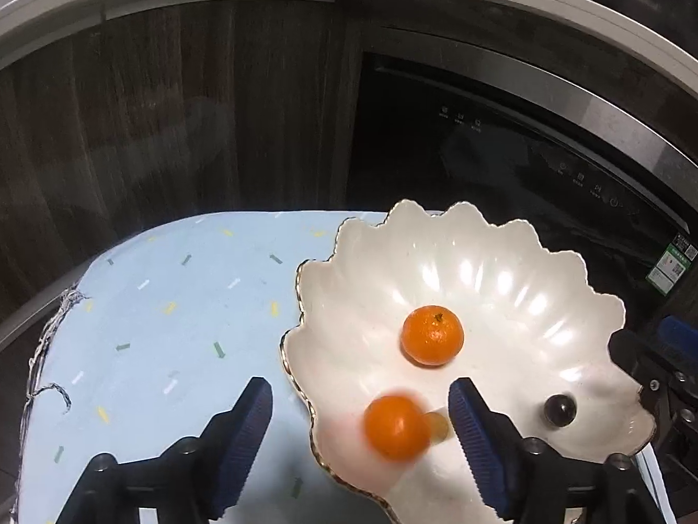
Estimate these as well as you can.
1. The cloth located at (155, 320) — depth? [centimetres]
23.9 centimeters.
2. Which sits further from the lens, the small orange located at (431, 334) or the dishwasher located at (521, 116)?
The dishwasher sits farther back.
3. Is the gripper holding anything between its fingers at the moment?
No, the gripper's fingers are apart and don't appear to be holding anything.
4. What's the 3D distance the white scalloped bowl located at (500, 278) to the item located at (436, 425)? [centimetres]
Roughly 16.3 centimeters.
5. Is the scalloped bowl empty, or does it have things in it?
The bowl is not empty; it has a few round items in it.
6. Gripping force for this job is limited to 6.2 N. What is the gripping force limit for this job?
The gripping force limit is 6.2 N.
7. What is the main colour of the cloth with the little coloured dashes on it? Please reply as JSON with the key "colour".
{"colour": "light blue"}
